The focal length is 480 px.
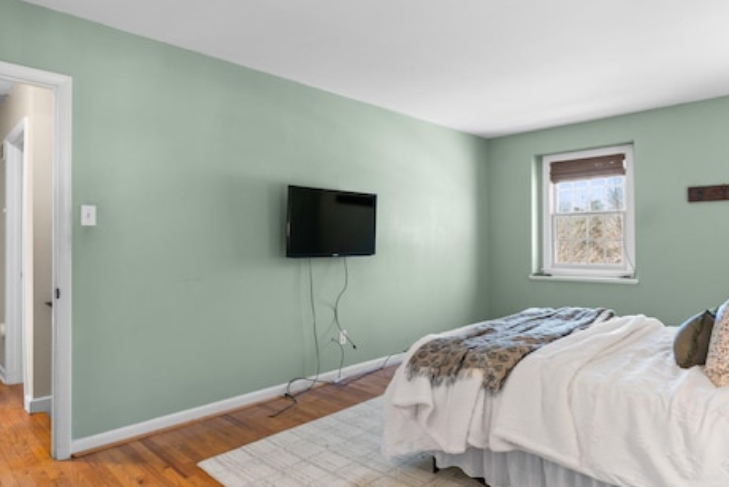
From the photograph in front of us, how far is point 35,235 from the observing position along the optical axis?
12.0 ft

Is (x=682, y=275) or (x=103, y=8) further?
(x=682, y=275)

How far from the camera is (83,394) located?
2930 mm

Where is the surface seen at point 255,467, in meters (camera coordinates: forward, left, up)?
(2.62, 0.57, -1.20)

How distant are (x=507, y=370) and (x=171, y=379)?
88.5 inches

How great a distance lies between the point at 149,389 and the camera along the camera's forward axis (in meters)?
3.16

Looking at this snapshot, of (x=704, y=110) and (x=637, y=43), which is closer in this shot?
(x=637, y=43)

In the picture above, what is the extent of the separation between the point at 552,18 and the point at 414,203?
246 centimetres

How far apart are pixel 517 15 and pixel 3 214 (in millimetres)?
4516

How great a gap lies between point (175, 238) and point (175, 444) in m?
1.28

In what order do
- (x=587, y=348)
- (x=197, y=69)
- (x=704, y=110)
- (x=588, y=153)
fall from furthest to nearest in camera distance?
1. (x=588, y=153)
2. (x=704, y=110)
3. (x=197, y=69)
4. (x=587, y=348)

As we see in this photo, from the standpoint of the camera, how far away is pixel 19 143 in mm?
4173

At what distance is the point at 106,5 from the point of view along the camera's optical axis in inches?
109

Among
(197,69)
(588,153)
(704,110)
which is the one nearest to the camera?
(197,69)

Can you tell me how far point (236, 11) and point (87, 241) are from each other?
62.6 inches

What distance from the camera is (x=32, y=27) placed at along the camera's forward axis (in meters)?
2.79

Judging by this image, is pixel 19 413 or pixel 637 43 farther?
pixel 19 413

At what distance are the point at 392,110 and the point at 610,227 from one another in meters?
2.57

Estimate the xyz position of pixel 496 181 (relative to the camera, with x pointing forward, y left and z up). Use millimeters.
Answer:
(5711, -1625, 752)

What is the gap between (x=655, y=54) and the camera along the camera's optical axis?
3.18 metres

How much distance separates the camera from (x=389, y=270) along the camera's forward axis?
4666 mm

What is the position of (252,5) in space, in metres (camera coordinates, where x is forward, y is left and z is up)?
(2.73, 0.61, 1.32)

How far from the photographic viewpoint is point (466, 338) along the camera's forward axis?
100 inches
